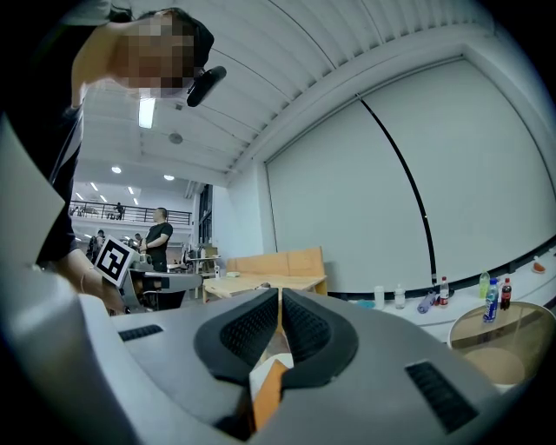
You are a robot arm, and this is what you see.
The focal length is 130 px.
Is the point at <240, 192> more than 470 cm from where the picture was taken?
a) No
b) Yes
a)
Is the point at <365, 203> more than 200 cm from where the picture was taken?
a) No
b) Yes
a)
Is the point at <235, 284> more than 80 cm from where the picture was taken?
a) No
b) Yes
b)
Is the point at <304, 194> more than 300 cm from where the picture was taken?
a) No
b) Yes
a)
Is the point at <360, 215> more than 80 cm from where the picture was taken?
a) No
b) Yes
b)
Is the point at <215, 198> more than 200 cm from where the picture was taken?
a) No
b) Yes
b)
